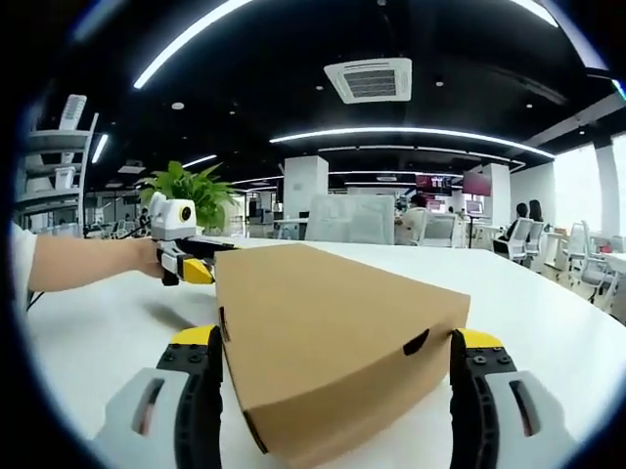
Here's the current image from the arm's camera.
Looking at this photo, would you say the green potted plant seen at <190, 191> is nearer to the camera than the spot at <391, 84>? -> Yes.
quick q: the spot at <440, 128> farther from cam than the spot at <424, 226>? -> Yes.
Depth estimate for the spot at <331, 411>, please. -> Around 0.06 m.
